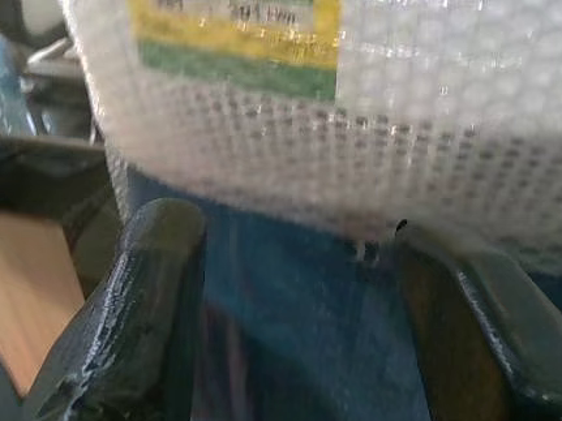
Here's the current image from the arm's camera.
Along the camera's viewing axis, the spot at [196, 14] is 17.6 cm out.
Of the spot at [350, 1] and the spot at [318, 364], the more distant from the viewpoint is the spot at [318, 364].
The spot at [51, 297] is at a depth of 57.3 cm.
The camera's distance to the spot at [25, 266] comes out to 53.8 cm.
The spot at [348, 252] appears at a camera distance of 24.9 cm.
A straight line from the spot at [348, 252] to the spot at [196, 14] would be 12.7 cm long.
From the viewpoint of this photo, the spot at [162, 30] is 18.6 cm away.
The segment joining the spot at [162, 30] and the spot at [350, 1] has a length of 7.0 cm.
